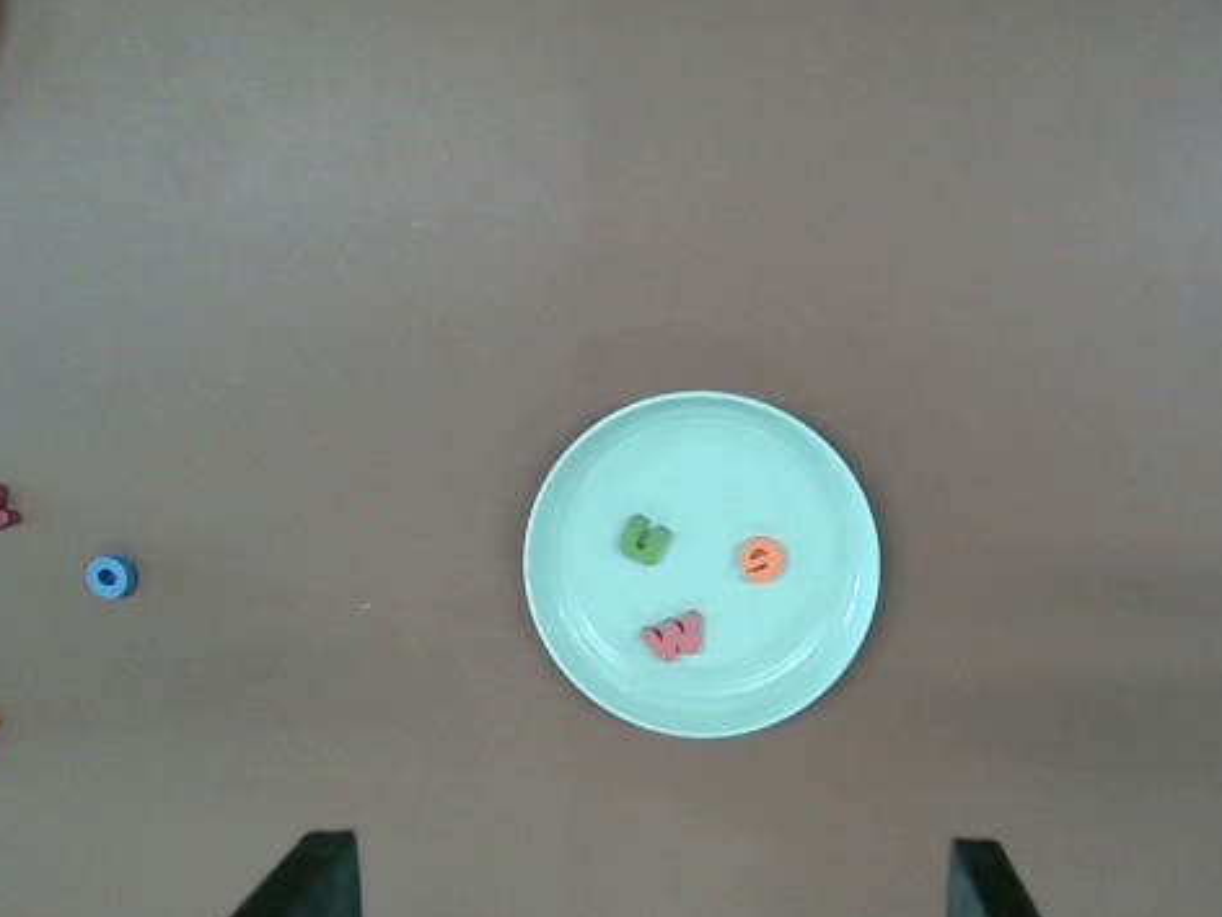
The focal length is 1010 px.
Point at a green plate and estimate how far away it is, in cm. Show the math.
Pixel: (788, 467)
Endpoints: (524, 566), (878, 566)
Size in pixels = 878 - 524 = 354 px
Real size: about 19.8 cm
Distance = focal length * real size / size in pixels = 1010 * 19.8 / 354 = 56.5 cm
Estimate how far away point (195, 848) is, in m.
0.628
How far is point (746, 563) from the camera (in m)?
0.573
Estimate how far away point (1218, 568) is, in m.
0.569
